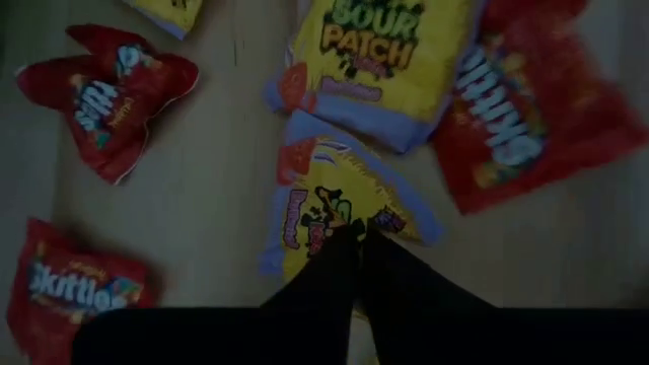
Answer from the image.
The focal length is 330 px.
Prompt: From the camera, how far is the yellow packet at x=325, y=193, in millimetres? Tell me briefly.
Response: The yellow packet at x=325, y=193 sits 120 mm from the camera.

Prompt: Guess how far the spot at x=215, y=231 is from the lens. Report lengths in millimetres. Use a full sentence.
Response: The distance from the camera to the spot at x=215, y=231 is 161 mm.

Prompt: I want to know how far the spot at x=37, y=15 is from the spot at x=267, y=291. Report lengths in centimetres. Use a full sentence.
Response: A straight line from the spot at x=37, y=15 to the spot at x=267, y=291 would be 21.2 cm long.

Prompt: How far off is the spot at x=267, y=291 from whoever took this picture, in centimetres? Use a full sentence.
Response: In this image, the depth of the spot at x=267, y=291 is roughly 15.3 cm.

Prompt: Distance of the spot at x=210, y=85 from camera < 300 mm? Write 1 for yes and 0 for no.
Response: 1

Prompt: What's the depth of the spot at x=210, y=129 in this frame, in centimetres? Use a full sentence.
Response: Relative to the camera, the spot at x=210, y=129 sits at a depth of 16.4 cm.

